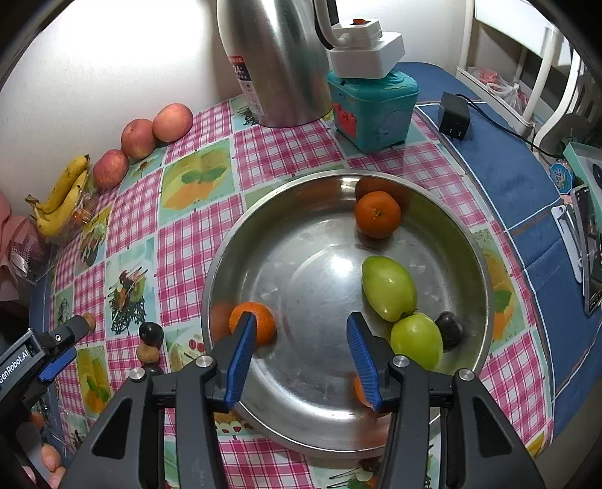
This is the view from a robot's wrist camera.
Prompt: What's the distance from my viewpoint to the surface at (282, 403)?
a. 0.16 metres
b. 0.09 metres
Response: a

Prompt: Tell me the distance from the viewpoint to the surface at (193, 75).
a. 0.81 metres
b. 0.48 metres
c. 0.28 metres
d. 1.39 metres
Response: c

Prompt: Figure out whether the surface at (494, 247) or the surface at (372, 416) is nearer the camera.
a. the surface at (372, 416)
b. the surface at (494, 247)
Response: a

Prompt: Tell me which of the surface at (430, 269) and the surface at (442, 135) sits nearer to the lens.
a. the surface at (442, 135)
b. the surface at (430, 269)
Response: b

Prompt: Give me the depth of the surface at (160, 350).
a. 0.14 metres
b. 0.07 metres
c. 0.20 metres
d. 0.10 metres
Response: c

